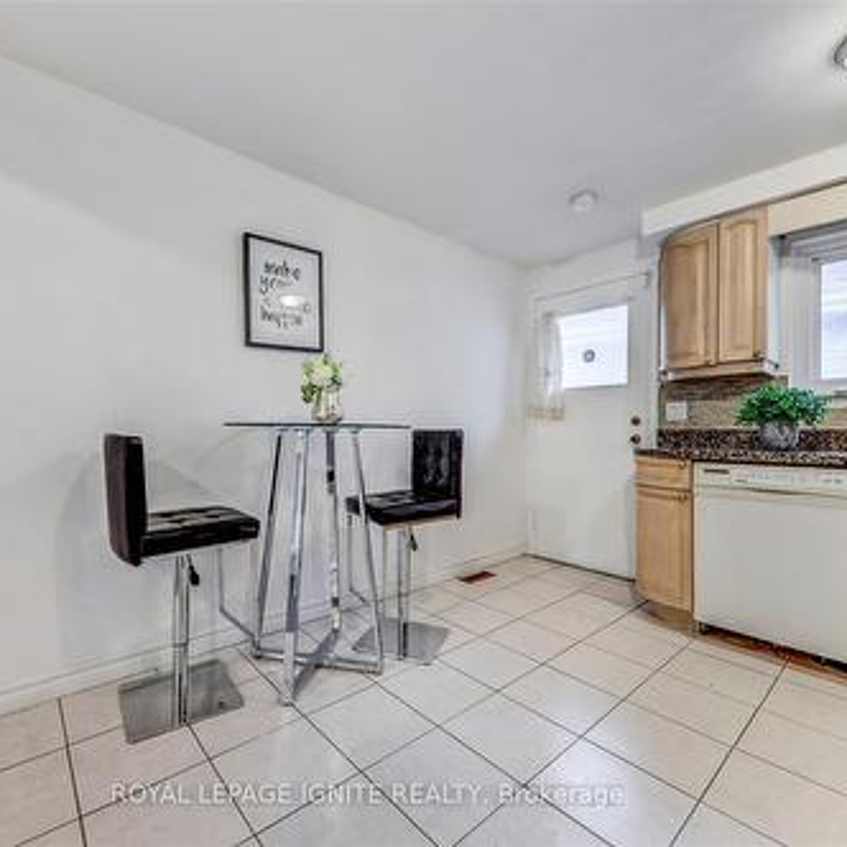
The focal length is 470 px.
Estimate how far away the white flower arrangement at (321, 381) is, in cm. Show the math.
Edges: (314, 356), (314, 402)
Physical size ≈ 20.7 cm
Size in pixels = 402 - 356 = 46 px
Distance from the camera = focal length × physical size / size in pixels = 470 × 20.7 / 46 = 211.5 cm
